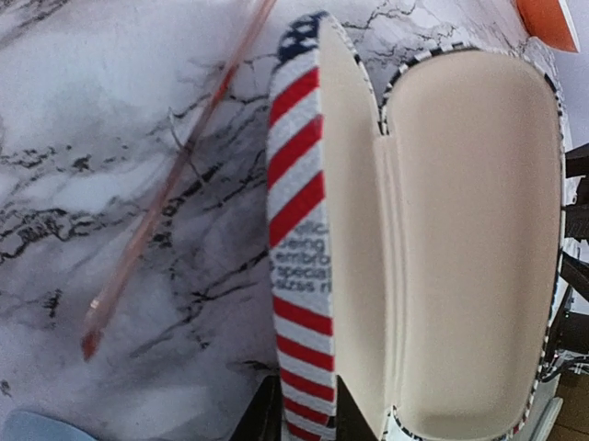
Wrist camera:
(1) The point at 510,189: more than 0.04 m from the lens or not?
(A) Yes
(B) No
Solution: (A)
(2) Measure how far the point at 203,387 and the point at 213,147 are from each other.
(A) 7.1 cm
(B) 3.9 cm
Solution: (A)
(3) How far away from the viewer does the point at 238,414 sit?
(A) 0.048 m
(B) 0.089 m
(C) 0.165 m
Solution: (B)
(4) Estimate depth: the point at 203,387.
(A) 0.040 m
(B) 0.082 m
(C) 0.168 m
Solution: (B)
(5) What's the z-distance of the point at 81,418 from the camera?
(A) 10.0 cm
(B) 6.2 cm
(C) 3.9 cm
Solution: (B)
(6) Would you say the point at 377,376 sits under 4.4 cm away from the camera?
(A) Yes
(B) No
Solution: (B)
